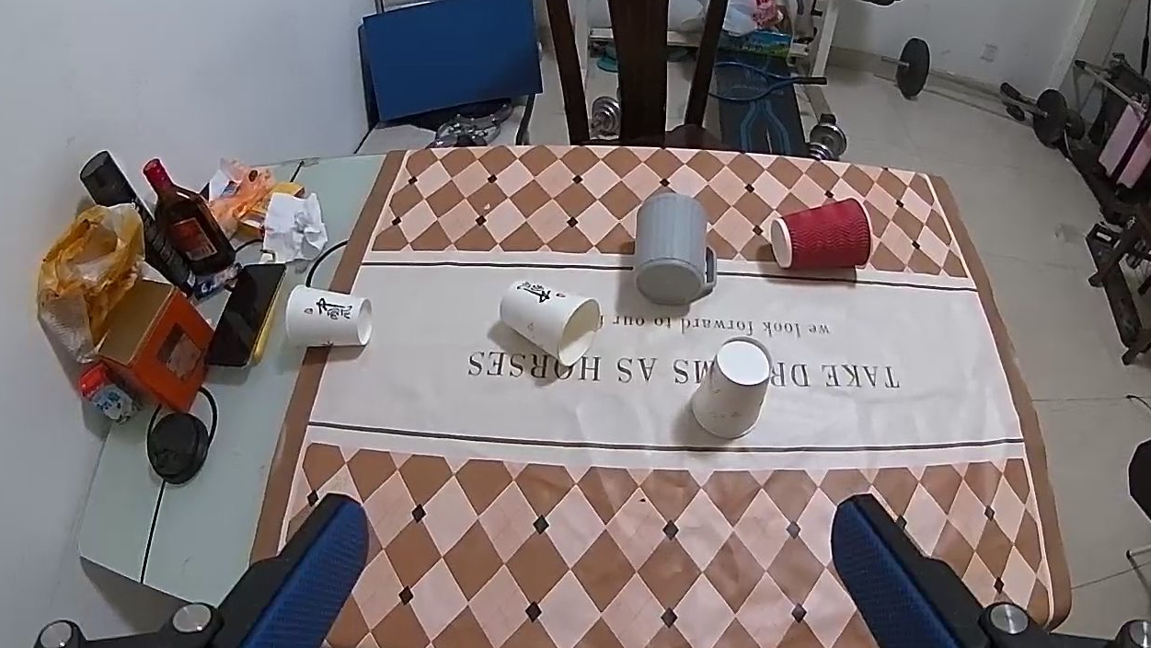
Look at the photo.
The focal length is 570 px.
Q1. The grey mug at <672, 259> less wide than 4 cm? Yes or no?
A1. No.

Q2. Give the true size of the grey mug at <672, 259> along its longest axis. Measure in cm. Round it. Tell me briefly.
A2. Estimated 13 cm.

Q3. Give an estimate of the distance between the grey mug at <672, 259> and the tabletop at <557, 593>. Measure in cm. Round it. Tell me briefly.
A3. Roughly 35 cm in a straight line.

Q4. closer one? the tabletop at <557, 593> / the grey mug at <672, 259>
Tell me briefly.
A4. It looks like the tabletop is nearer.

